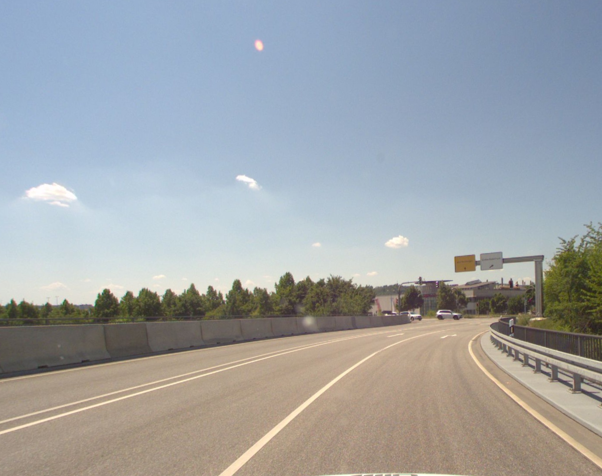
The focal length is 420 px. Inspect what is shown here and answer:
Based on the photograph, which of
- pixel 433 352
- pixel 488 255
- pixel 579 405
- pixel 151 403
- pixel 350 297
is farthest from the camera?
pixel 350 297

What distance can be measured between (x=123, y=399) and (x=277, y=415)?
133 inches

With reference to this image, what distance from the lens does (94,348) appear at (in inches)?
560

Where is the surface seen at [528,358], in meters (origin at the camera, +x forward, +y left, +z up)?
(10.33, -6.23, -3.19)

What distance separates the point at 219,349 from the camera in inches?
751

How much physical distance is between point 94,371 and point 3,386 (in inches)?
95.5

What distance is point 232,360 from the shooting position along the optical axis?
14492 millimetres

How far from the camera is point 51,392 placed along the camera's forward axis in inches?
357

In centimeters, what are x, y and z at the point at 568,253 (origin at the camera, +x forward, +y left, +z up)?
(3574, -2473, -107)

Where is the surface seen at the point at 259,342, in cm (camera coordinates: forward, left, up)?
(2306, 214, -560)

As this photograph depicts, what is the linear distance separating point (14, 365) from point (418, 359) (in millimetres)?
11309

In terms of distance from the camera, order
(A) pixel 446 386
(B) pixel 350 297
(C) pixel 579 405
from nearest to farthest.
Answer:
(C) pixel 579 405 < (A) pixel 446 386 < (B) pixel 350 297

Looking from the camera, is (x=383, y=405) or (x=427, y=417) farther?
(x=383, y=405)

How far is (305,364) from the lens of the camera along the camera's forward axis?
42.2 ft

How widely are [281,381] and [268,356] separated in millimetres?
6146

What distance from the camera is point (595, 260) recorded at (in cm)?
3378

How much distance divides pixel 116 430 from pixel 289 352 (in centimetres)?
1142

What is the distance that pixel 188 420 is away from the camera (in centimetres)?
628

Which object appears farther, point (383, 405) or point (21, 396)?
point (21, 396)

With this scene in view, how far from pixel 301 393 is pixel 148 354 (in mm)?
9868

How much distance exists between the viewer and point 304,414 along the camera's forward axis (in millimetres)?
6327

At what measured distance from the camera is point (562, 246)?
35.5m

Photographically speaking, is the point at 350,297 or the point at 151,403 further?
the point at 350,297
